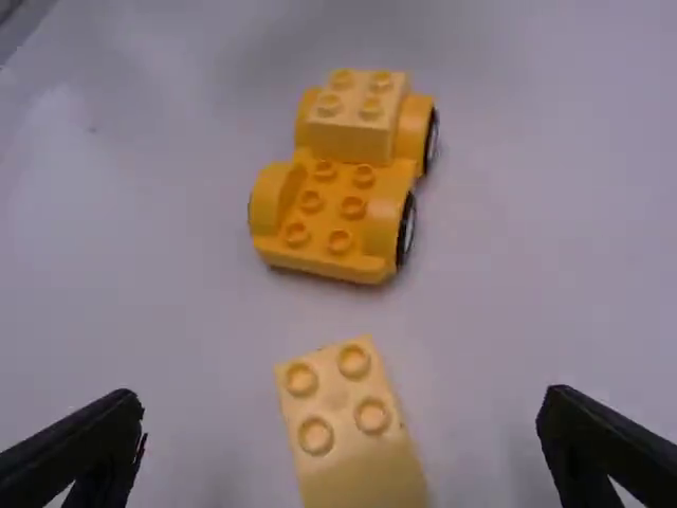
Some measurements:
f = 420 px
Tell me how far into the scene the loose light-yellow brick seen at (344, 414) sits, measured from the camera. Use a full sentence.

The loose light-yellow brick seen at (344, 414) appears at a camera distance of 11 centimeters.

which way in the cam pic up or down so the jaws face the loose light-yellow brick seen at (344, 414)
Use a full sentence.

As shown by the wrist cam, the gripper reaches the loose light-yellow brick seen at (344, 414) in aim by moving down.

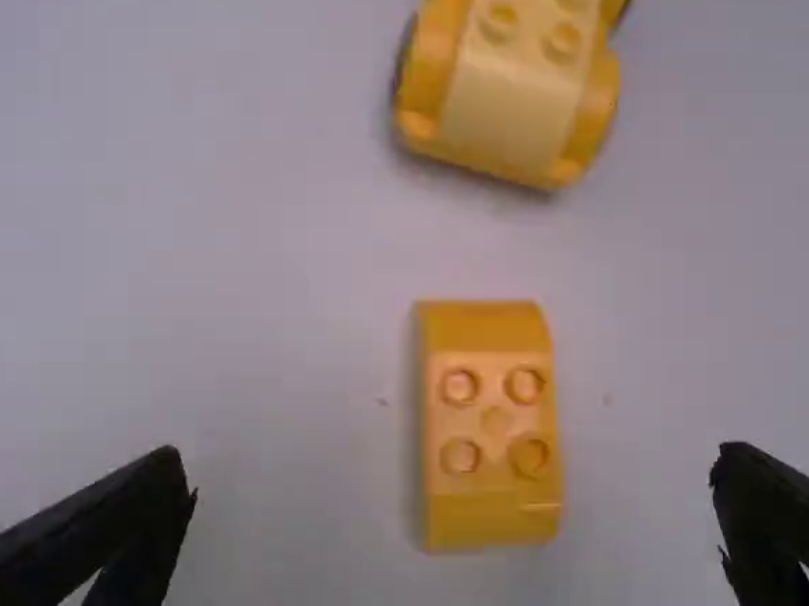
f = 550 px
Tell me how far into the scene the yellow block seen at (494, 426) sits, measured from the camera. Use a full sentence.

The yellow block seen at (494, 426) appears at a camera distance of 13 centimeters.

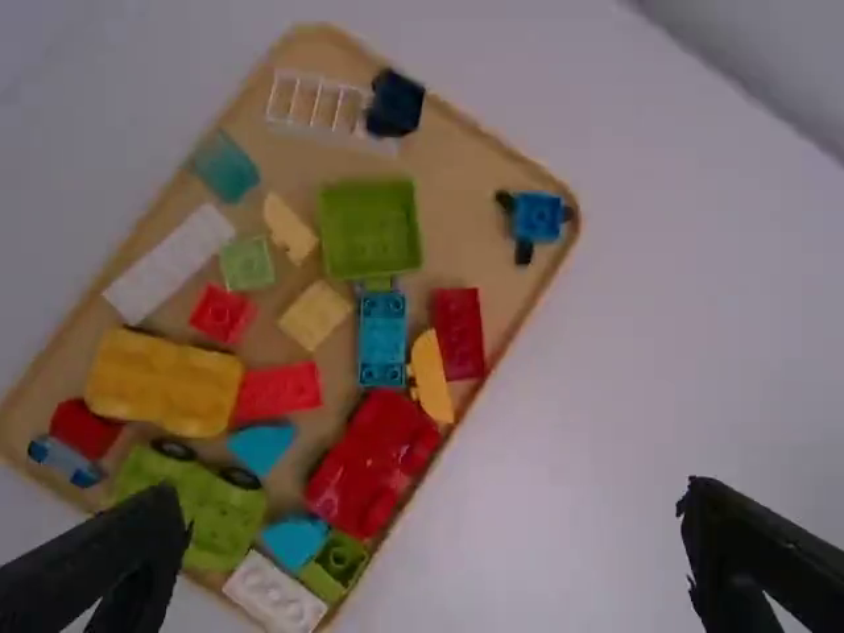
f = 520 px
Tell me how far into the scene the green open box seen at (369, 230) sits, measured from the camera. Use a full sentence.

The green open box seen at (369, 230) appears at a camera distance of 35 centimeters.

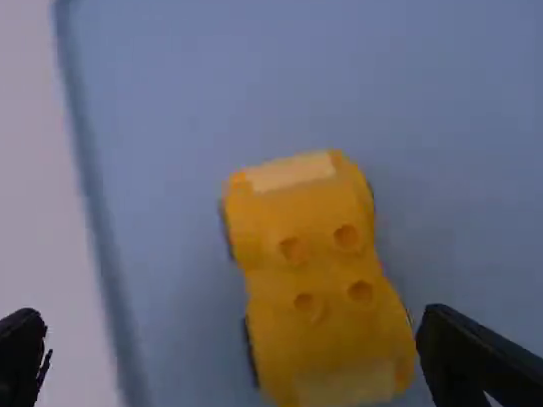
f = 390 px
Tell me how far into the scene the yellow car seen at (320, 282) sits, measured from the camera. Use a full sentence.

The yellow car seen at (320, 282) appears at a camera distance of 13 centimeters.

